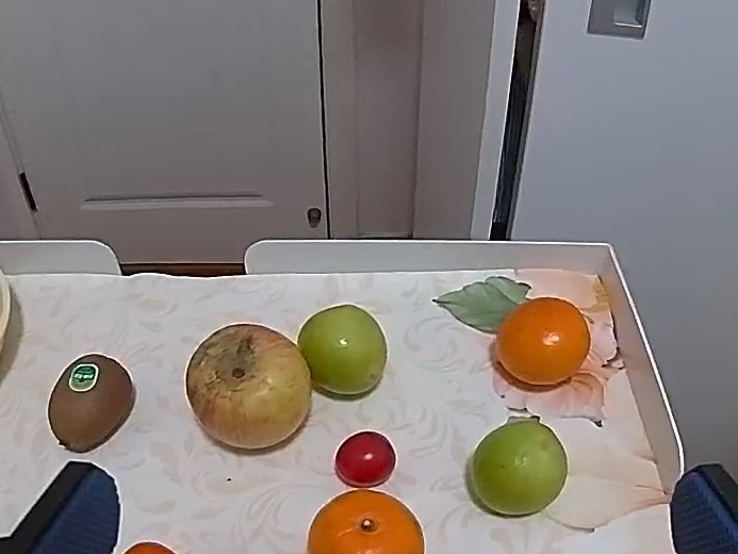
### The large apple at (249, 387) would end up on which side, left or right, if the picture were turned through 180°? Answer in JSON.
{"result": "right"}

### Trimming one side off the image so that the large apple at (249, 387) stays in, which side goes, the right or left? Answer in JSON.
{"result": "right"}

